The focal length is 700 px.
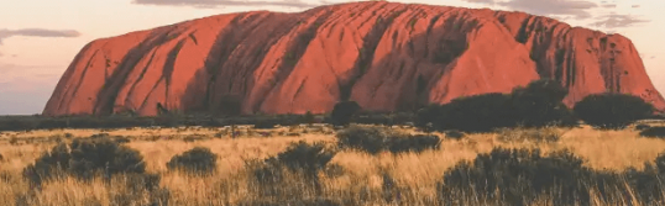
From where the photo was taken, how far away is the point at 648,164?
1070 cm

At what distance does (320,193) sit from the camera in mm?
11071

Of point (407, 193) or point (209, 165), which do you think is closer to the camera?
point (407, 193)

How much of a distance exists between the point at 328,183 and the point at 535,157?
3396 millimetres

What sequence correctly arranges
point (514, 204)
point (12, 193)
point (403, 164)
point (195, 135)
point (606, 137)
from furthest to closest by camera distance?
point (195, 135)
point (606, 137)
point (403, 164)
point (12, 193)
point (514, 204)

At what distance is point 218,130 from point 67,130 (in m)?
19.1

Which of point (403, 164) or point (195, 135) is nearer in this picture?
point (403, 164)

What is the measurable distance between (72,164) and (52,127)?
65.3 metres

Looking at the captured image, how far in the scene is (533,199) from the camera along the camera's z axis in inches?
364

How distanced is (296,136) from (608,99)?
91.1 feet

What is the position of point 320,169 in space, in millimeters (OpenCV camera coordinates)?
(-239, 1354, 14140)

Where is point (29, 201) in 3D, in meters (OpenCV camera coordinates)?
(-4.17, 1.36, 9.54)

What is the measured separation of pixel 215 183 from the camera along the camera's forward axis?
40.0ft

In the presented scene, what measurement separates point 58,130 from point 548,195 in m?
62.0

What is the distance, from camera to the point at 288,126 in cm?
6445

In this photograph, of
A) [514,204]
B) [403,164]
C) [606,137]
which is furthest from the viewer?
[606,137]

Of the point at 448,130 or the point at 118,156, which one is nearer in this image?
the point at 118,156

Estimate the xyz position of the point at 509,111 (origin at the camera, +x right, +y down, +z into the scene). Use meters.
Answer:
(10.41, 0.51, 40.97)

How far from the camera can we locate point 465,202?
8077mm

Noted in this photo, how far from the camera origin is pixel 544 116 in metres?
41.5

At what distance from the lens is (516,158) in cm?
1114

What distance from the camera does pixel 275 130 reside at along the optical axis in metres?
52.0

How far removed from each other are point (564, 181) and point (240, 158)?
976 centimetres
